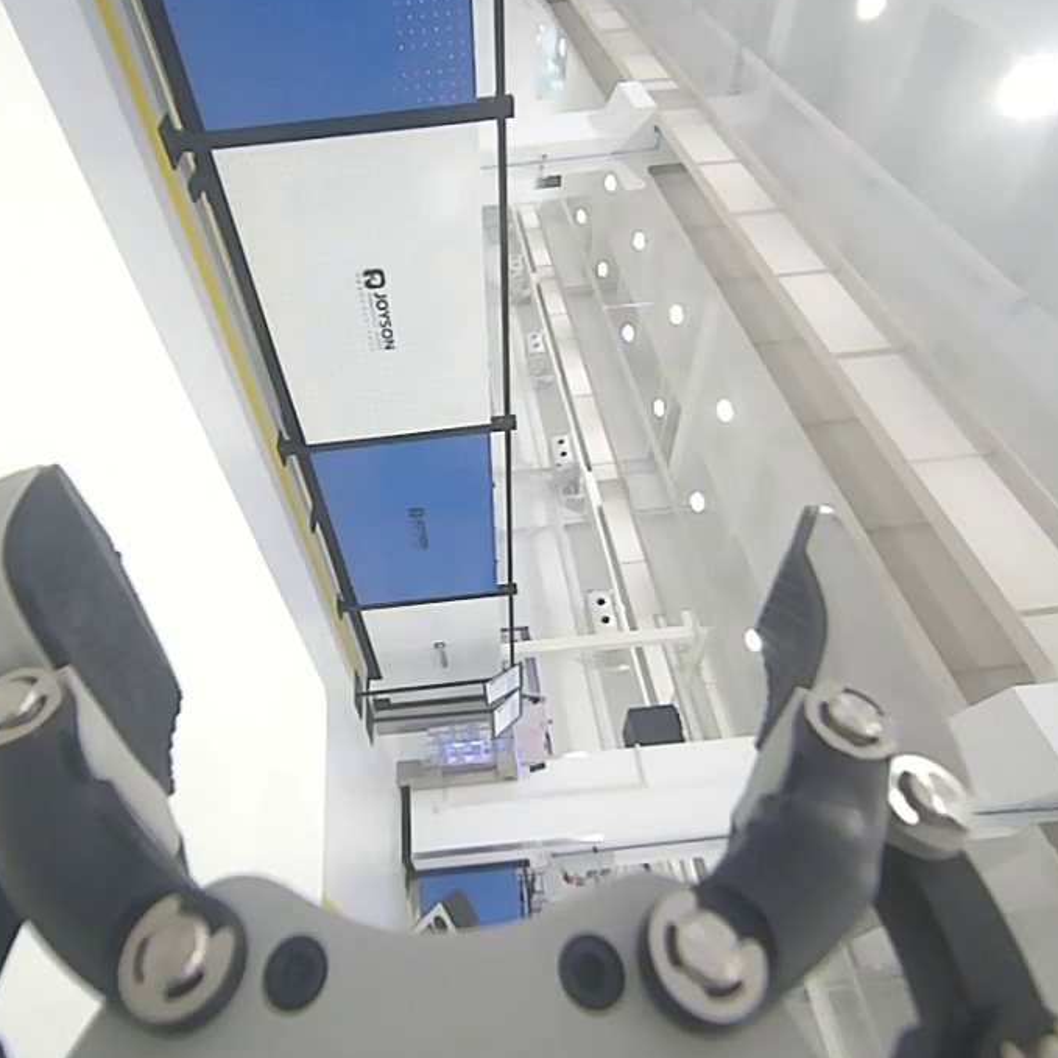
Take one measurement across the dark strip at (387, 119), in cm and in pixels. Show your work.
Physical span ≈ 82.7 cm
Endpoints: (181, 144), (514, 105)
Span in pixels = √((514 − 181)² + (144 − 105)²) = 335 px
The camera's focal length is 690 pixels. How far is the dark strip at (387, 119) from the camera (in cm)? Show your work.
Depth = focal length × physical span / span in pixels = 690 × 82.7 / 335 = 170.3 cm
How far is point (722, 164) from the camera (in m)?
4.966
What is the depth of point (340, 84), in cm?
164.5
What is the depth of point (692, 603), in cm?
496.4
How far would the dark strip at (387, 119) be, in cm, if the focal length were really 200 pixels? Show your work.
Depth = focal length × physical span / span in pixels = 200 × 82.7 / 335 = 49.4 cm
